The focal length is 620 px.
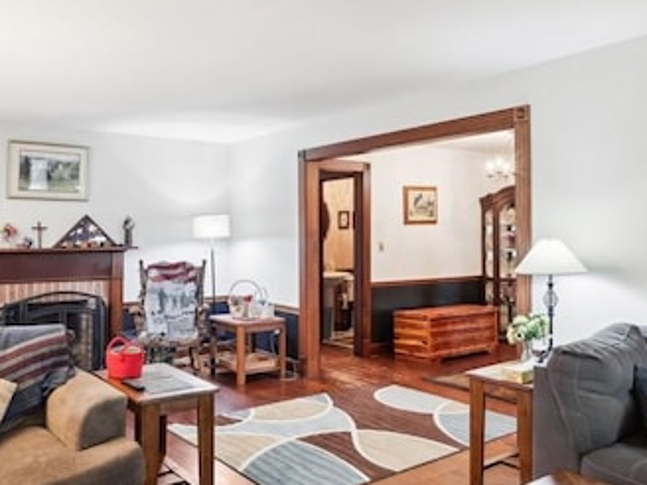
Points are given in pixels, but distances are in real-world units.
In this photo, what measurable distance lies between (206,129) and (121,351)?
350 cm

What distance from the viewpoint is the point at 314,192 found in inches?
233

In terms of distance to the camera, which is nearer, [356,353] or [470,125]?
[470,125]

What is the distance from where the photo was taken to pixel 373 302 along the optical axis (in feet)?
22.9

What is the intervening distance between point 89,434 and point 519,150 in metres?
3.03

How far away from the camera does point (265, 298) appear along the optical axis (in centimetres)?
641

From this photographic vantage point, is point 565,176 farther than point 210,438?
Yes

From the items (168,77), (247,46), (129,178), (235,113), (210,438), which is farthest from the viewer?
(129,178)

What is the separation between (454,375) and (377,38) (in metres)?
3.65

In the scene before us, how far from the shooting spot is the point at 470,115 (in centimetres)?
433

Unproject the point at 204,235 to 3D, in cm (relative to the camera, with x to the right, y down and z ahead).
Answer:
(-124, -7, 636)

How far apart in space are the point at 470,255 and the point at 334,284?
1747 mm

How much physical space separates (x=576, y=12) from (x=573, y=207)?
3.94ft

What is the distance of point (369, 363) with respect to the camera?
6.49m

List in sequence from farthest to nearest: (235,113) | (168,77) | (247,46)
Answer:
1. (235,113)
2. (168,77)
3. (247,46)

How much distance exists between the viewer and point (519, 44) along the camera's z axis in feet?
11.5

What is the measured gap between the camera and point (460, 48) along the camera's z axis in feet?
11.7

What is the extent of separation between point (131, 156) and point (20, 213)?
1226 mm

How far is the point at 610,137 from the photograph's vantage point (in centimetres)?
359

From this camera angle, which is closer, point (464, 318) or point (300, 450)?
point (300, 450)

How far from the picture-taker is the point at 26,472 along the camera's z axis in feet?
7.51

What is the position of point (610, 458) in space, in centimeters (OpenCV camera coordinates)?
(118, 89, 262)

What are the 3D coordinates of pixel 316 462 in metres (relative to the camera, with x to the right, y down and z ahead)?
(-0.04, 1.27, 3.62)
